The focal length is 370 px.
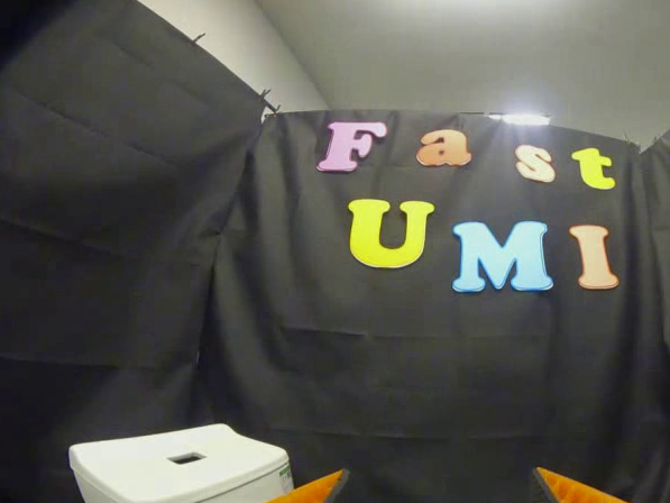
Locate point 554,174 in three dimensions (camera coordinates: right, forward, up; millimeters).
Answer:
(917, 1384, 435)

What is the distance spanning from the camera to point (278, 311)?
1.288m

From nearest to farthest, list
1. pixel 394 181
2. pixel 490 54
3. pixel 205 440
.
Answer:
1. pixel 205 440
2. pixel 394 181
3. pixel 490 54

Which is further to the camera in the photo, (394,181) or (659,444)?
(394,181)

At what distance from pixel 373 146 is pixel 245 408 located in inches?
51.72

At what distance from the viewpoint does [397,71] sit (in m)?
3.304

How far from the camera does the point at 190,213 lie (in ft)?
4.367

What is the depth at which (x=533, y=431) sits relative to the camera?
924 mm

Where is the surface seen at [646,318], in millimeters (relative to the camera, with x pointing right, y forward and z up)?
(1097, 945, -230)

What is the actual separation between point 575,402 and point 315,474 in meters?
0.942

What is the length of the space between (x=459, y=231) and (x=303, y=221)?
597mm

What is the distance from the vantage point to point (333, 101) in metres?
4.051

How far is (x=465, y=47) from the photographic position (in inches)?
107.08

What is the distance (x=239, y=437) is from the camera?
60.0cm

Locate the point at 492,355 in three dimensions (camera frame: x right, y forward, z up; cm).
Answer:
(51.4, 109.0, -39.2)

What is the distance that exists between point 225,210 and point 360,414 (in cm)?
105.5

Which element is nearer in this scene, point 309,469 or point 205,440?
point 205,440

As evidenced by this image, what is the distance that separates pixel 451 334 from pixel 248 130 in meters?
1.406

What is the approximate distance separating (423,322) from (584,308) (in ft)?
1.955

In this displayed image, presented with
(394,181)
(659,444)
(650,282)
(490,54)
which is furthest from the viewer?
(490,54)

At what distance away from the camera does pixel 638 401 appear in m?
0.833

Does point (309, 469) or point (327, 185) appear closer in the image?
point (309, 469)

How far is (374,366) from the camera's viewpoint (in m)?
1.168
